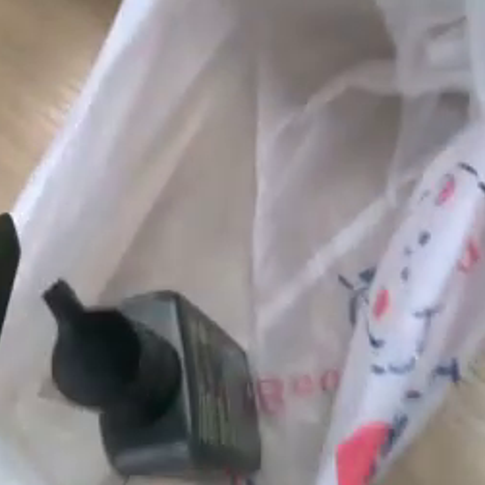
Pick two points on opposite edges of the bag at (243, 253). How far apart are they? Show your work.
Actual span ~ 18.1 cm
Edges: (49, 153), (465, 368)
Span in the image = sqrt((465 - 49)**2 + (368 - 153)**2) = 468 px
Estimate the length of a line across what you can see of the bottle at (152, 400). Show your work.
Actual span ~ 6.1 cm
Edges: (152, 292), (152, 474)
Span in the image = 474 - 292 = 182 px
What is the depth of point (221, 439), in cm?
22.6
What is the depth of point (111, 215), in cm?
26.7
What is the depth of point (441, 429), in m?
0.278
